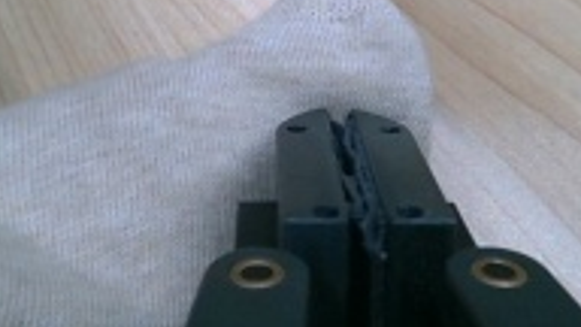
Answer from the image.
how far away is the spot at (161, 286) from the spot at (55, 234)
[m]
Straight line: 0.016 metres.

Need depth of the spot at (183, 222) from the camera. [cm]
Roughly 9.0 centimetres.

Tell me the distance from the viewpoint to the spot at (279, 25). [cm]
It's roughly 9.8 centimetres from the lens.

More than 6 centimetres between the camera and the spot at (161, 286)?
yep

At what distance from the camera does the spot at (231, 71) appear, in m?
Looks like 0.095 metres.

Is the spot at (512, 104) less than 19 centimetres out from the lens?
yep

